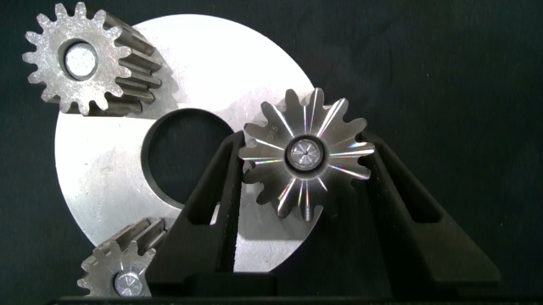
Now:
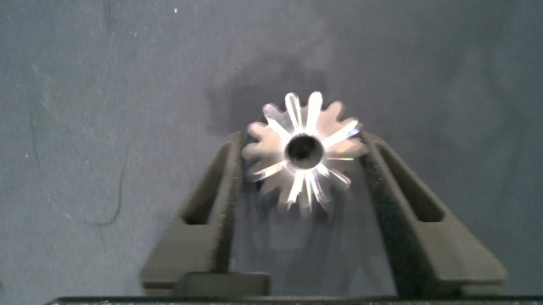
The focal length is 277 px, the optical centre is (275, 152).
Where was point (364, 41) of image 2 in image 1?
out of view
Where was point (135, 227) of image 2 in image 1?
out of view
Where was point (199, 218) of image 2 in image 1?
on the gripper
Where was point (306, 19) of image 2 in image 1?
out of view
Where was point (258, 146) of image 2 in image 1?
moved
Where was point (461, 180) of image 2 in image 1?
out of view
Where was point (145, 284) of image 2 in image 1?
on the gripper
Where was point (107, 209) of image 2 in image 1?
out of view
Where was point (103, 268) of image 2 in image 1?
out of view
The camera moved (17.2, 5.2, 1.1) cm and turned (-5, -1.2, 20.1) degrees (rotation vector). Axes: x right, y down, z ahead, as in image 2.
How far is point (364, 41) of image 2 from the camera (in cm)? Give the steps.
Same point in image 1: out of view, so can't triangulate
Estimated depth ≈ 13.7 cm
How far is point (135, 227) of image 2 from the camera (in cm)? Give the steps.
Same point in image 1: out of view, so can't triangulate
Estimated depth ≈ 15.5 cm
